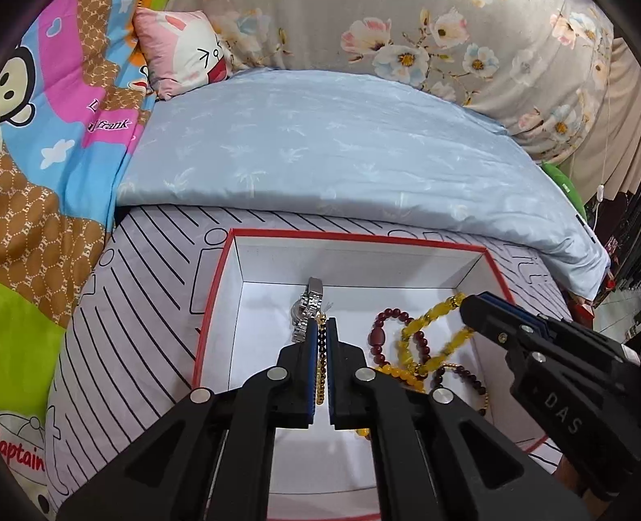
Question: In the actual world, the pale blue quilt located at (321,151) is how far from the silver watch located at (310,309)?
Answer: About 23.6 cm apart.

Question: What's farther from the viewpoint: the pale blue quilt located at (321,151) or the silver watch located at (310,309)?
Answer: The more distant is the pale blue quilt.

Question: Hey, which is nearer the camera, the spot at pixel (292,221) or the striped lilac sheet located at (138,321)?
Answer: Closer: the striped lilac sheet located at (138,321)

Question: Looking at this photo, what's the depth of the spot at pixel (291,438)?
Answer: It's roughly 13.8 cm from the lens.

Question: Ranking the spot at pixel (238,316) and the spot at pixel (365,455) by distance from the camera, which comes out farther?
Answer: The spot at pixel (238,316) is the more distant one.

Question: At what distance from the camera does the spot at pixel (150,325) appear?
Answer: It's about 17.3 cm away.

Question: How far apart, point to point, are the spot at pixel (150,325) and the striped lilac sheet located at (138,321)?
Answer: About 1.3 cm, straight-line.

